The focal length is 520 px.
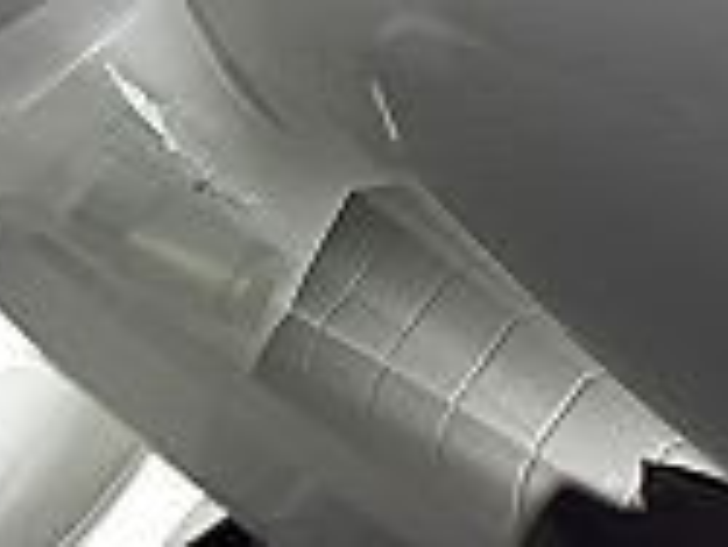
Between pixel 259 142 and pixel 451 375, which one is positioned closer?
pixel 259 142

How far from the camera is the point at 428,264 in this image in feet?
1.855

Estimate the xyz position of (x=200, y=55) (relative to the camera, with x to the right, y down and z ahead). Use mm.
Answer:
(-87, -117, 286)

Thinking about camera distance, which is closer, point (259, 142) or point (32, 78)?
point (32, 78)

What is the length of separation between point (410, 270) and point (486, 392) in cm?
15.1

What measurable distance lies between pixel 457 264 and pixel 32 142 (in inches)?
15.54

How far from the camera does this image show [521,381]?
0.500 metres

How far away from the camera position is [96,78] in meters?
0.257

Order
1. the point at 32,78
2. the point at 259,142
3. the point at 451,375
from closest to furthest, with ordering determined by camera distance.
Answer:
1. the point at 32,78
2. the point at 259,142
3. the point at 451,375

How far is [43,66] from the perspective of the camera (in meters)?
0.246

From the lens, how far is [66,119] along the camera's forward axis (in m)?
0.256

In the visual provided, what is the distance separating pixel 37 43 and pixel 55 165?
0.180 feet

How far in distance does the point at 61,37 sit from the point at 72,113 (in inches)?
1.32

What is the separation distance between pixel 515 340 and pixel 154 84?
1.275ft

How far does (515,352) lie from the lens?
1.678 ft

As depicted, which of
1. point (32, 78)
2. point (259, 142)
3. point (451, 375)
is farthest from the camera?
point (451, 375)

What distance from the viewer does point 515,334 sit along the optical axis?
51.6 centimetres

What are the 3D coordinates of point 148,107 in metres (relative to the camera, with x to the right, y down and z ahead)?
(-0.112, -0.087, 0.281)

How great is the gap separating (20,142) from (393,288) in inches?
14.63

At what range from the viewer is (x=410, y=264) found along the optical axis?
564 millimetres

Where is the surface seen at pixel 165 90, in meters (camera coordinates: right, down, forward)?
(-0.104, -0.097, 0.283)

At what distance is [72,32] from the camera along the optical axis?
25.1 cm
